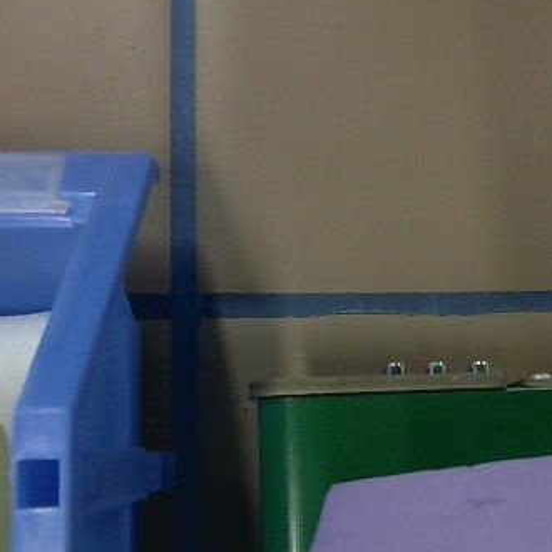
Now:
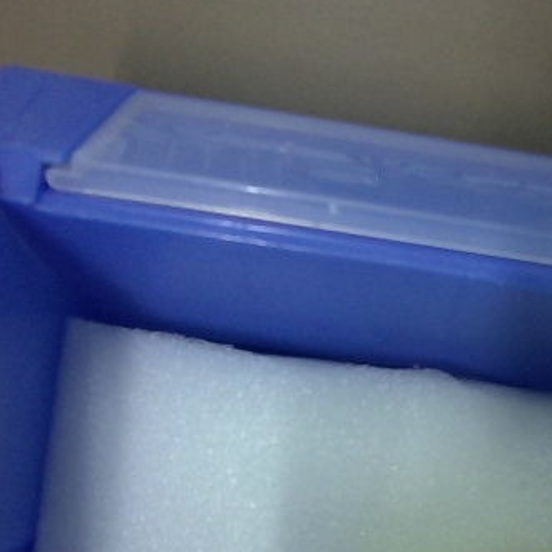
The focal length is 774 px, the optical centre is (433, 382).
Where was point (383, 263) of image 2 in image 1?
out of view
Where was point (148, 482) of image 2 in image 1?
out of view
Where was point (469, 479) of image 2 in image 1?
out of view
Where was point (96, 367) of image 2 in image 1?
out of view
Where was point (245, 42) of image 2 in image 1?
out of view
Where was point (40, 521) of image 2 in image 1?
out of view
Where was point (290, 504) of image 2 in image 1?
out of view
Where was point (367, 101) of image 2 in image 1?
out of view
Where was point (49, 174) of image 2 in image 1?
out of view
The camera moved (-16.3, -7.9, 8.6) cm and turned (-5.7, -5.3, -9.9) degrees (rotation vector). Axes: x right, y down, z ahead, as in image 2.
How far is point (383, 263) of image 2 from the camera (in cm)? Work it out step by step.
Match in image 1: out of view, so can't triangulate
Depth: about 14.9 cm
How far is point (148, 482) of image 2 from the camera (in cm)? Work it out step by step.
Match in image 1: out of view, so can't triangulate
Depth: about 18.0 cm
